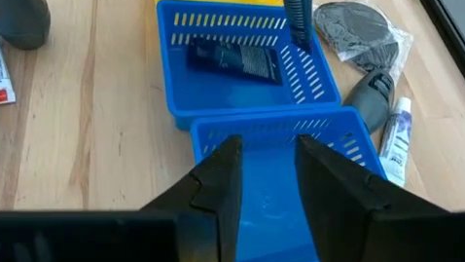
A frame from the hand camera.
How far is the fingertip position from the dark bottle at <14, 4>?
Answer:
22 cm
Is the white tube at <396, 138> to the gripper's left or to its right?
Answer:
Right
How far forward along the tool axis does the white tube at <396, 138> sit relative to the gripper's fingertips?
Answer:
20 cm
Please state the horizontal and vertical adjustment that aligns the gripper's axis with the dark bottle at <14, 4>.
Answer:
17 cm left and 4 cm up
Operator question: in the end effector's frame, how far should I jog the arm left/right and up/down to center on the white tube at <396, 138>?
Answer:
16 cm right and 11 cm down
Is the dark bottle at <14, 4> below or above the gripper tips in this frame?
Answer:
Above
